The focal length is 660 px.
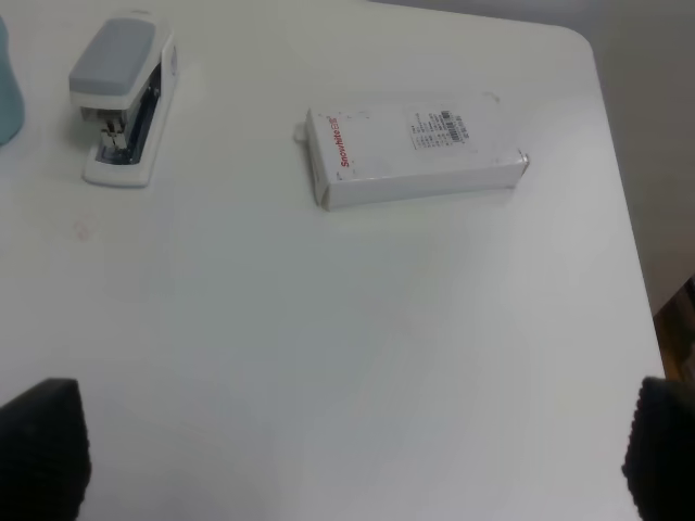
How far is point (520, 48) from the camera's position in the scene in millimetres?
634

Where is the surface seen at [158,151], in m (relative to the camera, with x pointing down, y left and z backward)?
(-0.084, 0.146, -0.507)

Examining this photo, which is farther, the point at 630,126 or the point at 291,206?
the point at 630,126

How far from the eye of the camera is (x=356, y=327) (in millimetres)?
423

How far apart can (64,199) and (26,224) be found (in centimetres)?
3.1

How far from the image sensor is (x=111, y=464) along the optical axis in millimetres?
358

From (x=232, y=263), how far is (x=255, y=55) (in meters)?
0.233

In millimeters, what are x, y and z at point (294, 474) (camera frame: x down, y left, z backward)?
(117, 30, -363)

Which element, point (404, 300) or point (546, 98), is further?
point (546, 98)

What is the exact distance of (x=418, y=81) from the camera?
590 millimetres

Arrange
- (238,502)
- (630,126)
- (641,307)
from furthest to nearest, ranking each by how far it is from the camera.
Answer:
(630,126)
(641,307)
(238,502)

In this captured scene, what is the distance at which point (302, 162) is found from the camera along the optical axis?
0.513 metres

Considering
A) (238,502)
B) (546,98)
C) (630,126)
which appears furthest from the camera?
(630,126)

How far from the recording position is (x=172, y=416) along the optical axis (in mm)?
376

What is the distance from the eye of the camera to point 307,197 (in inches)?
19.32

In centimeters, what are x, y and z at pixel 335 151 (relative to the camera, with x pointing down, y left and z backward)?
(-7.9, 1.1, -47.5)

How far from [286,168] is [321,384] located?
18.5 centimetres

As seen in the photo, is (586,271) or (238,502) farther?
(586,271)

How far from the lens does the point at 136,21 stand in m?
0.481

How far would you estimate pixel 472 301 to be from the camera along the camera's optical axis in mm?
445

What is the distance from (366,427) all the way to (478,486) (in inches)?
2.75

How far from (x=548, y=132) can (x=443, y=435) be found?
296 mm

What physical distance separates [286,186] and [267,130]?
63 millimetres
